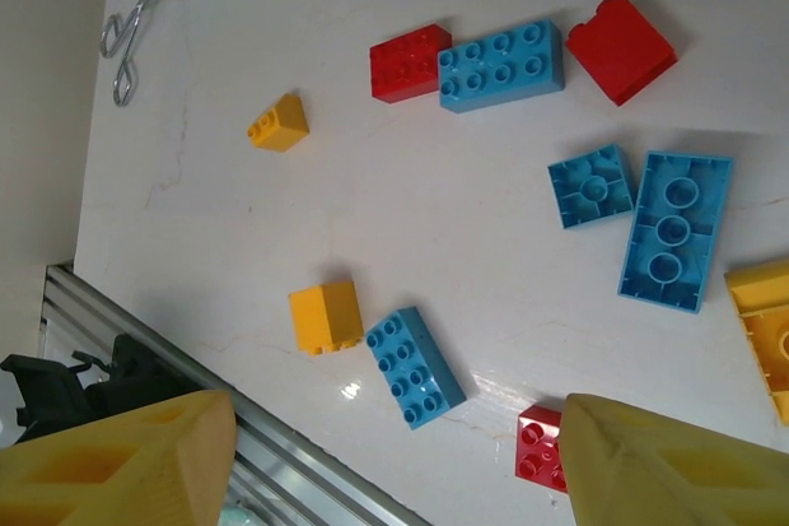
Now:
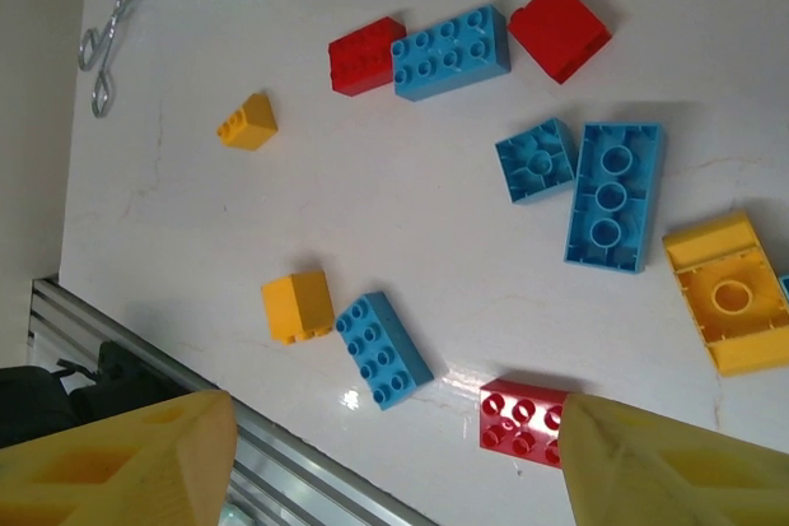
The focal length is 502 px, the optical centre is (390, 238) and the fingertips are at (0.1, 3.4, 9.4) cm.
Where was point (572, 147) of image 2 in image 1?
[630, 174]
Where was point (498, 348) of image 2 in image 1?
[536, 374]
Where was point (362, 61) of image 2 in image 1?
[405, 69]
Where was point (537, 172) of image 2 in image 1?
[591, 198]
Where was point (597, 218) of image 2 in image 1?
[656, 252]
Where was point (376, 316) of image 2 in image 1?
[409, 334]
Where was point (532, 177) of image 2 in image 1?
[584, 203]
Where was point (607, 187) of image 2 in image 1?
[668, 220]
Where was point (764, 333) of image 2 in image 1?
out of view
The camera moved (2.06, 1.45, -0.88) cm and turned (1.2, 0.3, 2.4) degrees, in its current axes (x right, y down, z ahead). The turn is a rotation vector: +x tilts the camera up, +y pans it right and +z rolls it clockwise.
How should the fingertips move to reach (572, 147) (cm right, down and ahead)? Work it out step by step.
In image 1: (630, 174)
Lens distortion: small
With the camera's turn undone = (630, 174) rotated by (-1.2, -0.3, -2.4) degrees = (623, 175)
Shift in x = 623 − 572 = 51 px
Pixels from centre = 623 − 390 = 233 px
Depth = (focal length × move right − pixels from centre × move ahead) / shift = (502 × 2.06 − 233 × (-0.88)) / 51 = (1034.12 − (-205.04)) / 51 = 1239.16 / 51 = 24.3 cm
Right of the camera = (x − centre x) × depth / focal length = (572 − 390) × 24.3 / 502 = 8.8 cm
Down from the camera = (y − centre y) × depth / focal length = (147 − 238) × 24.3 / 502 = -4.4 cm
Offset = (right, down, depth) − fingertips = (8.8, -4.4, 24.3) − (0.1, 3.4, 9.4) = (8.7, -7.8, 14.9) cm
Between the fingers? no
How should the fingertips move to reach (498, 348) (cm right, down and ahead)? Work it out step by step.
In image 1: (536, 374)
Lens distortion: small
With the camera's turn undone = (536, 374) rotated by (-1.2, -0.3, -2.4) degrees = (540, 379)
Shift in x = 540 − 498 = 42 px
Pixels from centre = 540 − 390 = 150 px
Depth = (focal length × move right − pixels from centre × move ahead) / shift = (502 × 2.06 − 150 × (-0.88)) / 42 = (1034.12 − (-132)) / 42 = 1166.12 / 42 = 27.8 cm
Right of the camera = (x − centre x) × depth / focal length = (498 − 390) × 27.8 / 502 = 6.0 cm
Down from the camera = (y − centre y) × depth / focal length = (348 − 238) × 27.8 / 502 = 6.1 cm
Offset = (right, down, depth) − fingertips = (6.0, 6.1, 27.8) − (0.1, 3.4, 9.4) = (5.9, 2.7, 18.4) cm
Between the fingers? no
